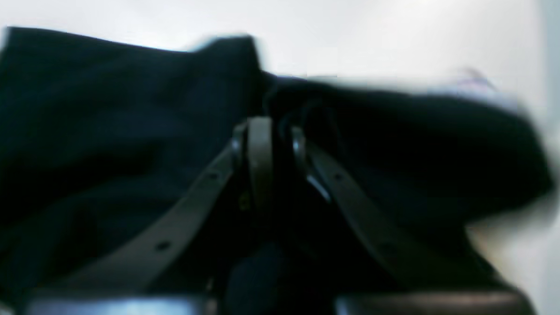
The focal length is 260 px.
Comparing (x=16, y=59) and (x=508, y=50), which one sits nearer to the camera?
(x=16, y=59)

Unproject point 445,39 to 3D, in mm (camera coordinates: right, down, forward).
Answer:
(160, -114, 248)

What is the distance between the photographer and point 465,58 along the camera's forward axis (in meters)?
0.244

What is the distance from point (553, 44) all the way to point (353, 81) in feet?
0.717

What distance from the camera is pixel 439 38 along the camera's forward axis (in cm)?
24.8

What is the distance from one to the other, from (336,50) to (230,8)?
0.106 metres

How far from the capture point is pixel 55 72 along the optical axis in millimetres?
187

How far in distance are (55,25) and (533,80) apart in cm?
44.3

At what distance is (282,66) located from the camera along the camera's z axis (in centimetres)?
22.7

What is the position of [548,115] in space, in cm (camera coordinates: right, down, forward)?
(24.8, -3.9, 23.5)

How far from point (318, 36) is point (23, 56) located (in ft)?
0.773

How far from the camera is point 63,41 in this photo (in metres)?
0.193

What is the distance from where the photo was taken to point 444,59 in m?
0.242

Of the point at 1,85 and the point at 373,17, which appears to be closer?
the point at 1,85

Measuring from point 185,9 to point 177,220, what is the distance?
23.6 centimetres

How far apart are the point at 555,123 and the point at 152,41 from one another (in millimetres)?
371

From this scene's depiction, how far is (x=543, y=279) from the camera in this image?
0.642 feet

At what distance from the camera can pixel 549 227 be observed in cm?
20.7

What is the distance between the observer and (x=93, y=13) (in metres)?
0.227

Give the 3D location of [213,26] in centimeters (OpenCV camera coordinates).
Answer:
(-6.1, -11.9, 23.2)
